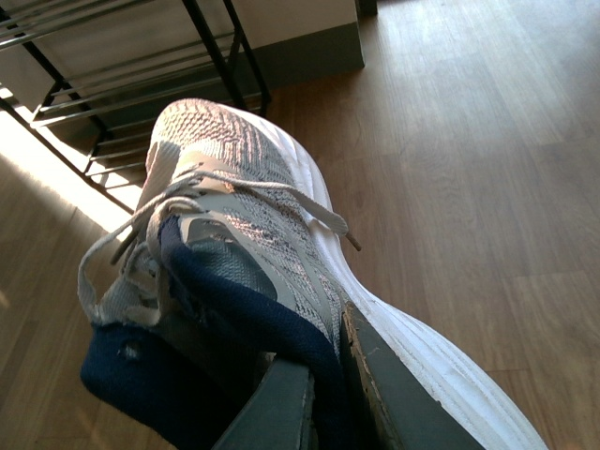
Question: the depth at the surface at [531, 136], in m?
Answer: Roughly 0.686 m.

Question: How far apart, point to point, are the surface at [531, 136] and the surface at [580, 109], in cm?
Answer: Roughly 11.2 cm.

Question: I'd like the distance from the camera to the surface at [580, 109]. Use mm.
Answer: Roughly 694 mm.

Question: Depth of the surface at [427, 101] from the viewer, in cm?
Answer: Roughly 80.9 cm.

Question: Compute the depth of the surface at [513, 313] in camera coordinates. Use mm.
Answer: Roughly 526 mm.

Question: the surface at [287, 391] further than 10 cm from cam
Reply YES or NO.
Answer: NO.

